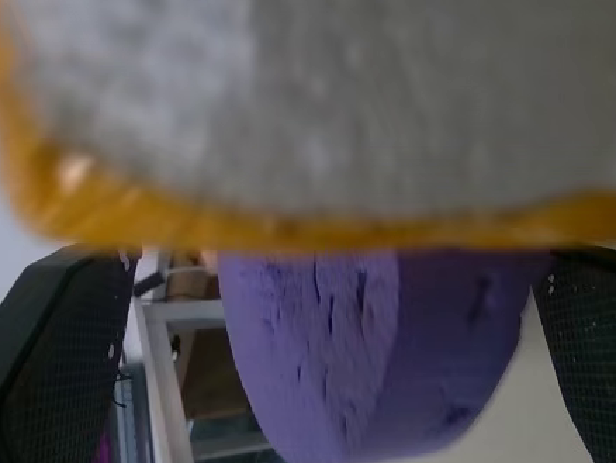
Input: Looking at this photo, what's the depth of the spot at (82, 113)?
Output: About 6.0 cm
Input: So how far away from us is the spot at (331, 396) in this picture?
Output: About 10.0 cm
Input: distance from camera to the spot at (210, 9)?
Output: About 6.0 cm
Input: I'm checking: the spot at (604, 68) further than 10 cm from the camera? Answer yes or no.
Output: No
